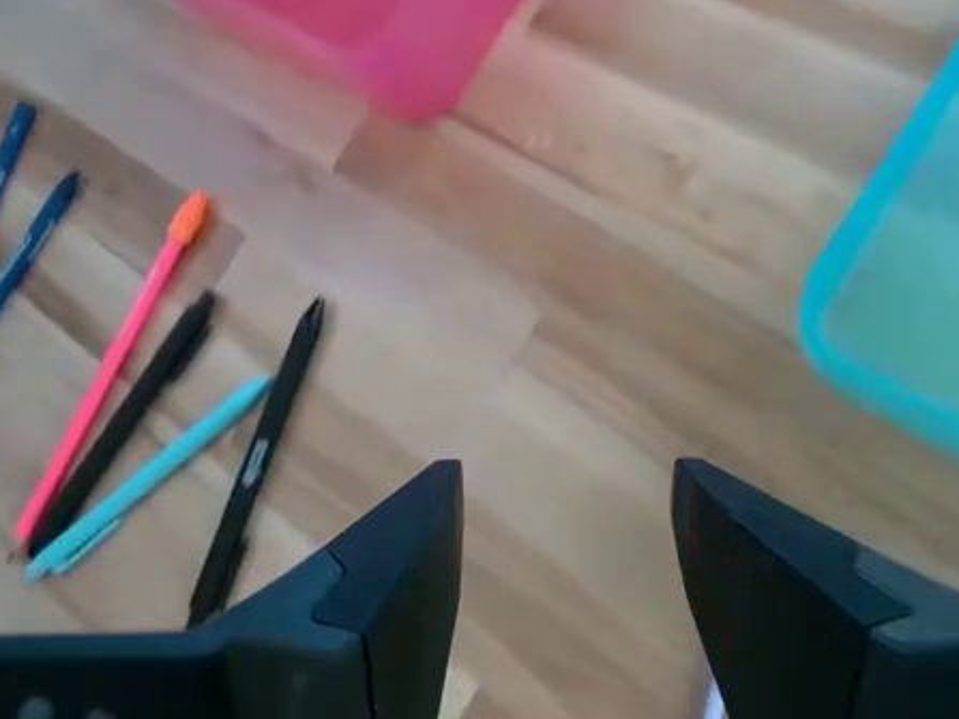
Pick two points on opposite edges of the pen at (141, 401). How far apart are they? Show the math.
True span ≈ 14.5 cm
Edges: (33, 557), (215, 296)
Span in the image = √((215 − 33)² + (557 − 296)²) = 318 px
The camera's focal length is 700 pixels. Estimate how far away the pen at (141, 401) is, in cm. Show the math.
Depth = focal length × true span / span in the image = 700 × 14.5 / 318 = 31.9 cm
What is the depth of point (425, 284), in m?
0.285
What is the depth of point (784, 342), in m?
0.244
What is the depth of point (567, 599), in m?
0.249
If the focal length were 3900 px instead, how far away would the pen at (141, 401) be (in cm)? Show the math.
Depth = focal length × true span / span in the image = 3900 × 14.5 / 318 = 177.8 cm
